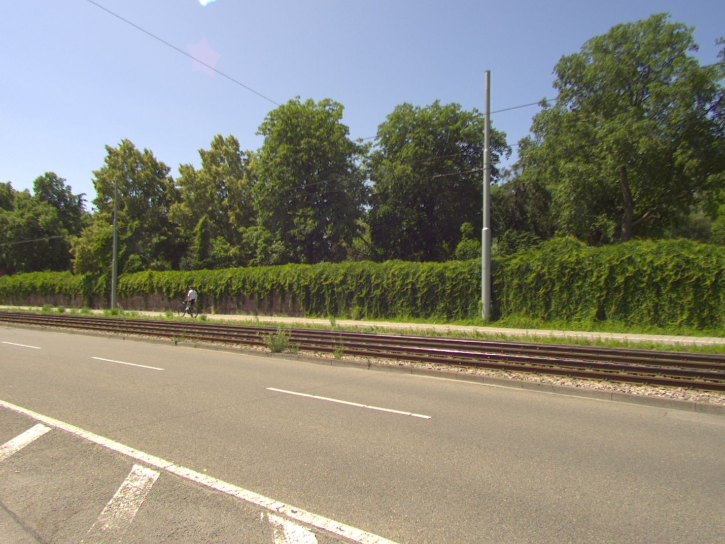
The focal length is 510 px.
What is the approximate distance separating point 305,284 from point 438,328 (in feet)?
30.7

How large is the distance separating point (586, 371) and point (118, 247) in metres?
39.8

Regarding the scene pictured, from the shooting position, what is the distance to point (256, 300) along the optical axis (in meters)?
30.2

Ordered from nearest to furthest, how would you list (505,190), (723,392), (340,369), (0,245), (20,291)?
1. (723,392)
2. (340,369)
3. (505,190)
4. (20,291)
5. (0,245)

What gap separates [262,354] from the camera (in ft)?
40.3

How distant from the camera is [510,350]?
13.6 meters

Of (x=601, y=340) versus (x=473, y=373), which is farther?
(x=601, y=340)

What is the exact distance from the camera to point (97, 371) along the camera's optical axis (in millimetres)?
9503

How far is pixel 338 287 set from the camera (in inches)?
1045

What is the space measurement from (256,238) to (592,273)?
2042 cm

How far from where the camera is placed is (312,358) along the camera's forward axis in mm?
11492

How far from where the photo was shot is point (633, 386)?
878 centimetres

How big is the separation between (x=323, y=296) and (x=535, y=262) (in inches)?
443

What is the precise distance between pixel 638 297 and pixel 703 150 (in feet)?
33.3

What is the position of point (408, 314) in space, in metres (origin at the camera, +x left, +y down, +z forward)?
(-2.11, 1.94, 23.94)

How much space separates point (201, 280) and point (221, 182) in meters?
16.5

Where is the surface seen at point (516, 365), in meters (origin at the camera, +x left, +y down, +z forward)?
(-3.42, 2.05, 11.64)

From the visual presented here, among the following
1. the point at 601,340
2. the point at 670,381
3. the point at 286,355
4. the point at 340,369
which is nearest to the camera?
the point at 670,381

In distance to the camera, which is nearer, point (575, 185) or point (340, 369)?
point (340, 369)

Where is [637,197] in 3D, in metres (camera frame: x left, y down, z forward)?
(-15.78, -4.17, 30.81)

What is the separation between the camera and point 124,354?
40.5ft

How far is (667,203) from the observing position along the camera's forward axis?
26.4m
